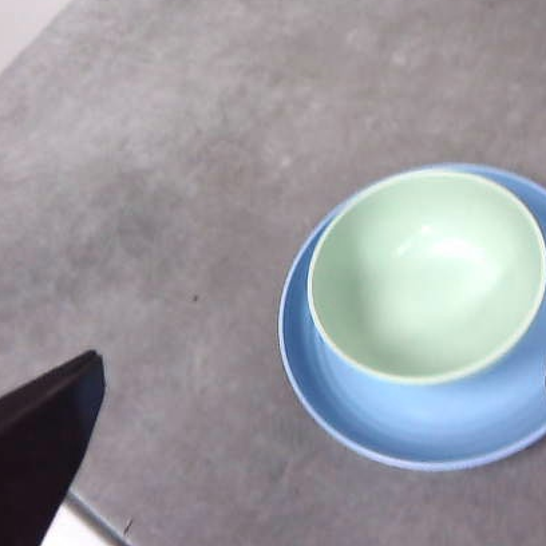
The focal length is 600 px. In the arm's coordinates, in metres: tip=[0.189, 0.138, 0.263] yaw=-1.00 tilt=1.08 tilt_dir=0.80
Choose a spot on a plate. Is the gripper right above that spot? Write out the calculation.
Plate: at (475, 419)
Where the gripper would land: below the image
Error right in the image: about -0.007 m
Error up in the image: about 0.072 m
Image right, in the arm's axes = (cos(yaw), sin(yaw)) = (cos(-1.00), sin(-1.00)) = (0.540, -0.841)
Image up, in the arm's axes = (-sin(yaw), cos(yaw)) = (0.841, 0.540)
Move = error right * image right + error up * image up = -0.007 * (0.540, -0.841) + 0.072 * (0.841, 0.540) = (0.057, 0.045) m
New position = tip + move = (0.189, 0.138) + (0.057, 0.045) = (0.246, 0.183) m
Distance to move = sqrt(0.057^2 + 0.045^2) = 0.073 m
Lined up (within 0.02 m)? 0.073 >= 0.02, so no
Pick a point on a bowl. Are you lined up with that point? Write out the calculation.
Bowl: at (428, 273)
Where the gripper would land: below the image
Error right in the image: about -0.021 m
Error up in the image: about 0.168 m
Image right, in the arm's axes = (cos(yaw), sin(yaw)) = (cos(-1.00), sin(-1.00)) = (0.540, -0.841)
Image up, in the arm's axes = (-sin(yaw), cos(yaw)) = (0.841, 0.540)
Move = error right * image right + error up * image up = -0.021 * (0.540, -0.841) + 0.168 * (0.841, 0.540) = (0.130, 0.108) m
New position = tip + move = (0.189, 0.138) + (0.130, 0.108) = (0.319, 0.246) m
Distance to move = sqrt(0.130^2 + 0.108^2) = 0.169 m
Lined up (within 0.02 m)? 0.169 >= 0.02, so no
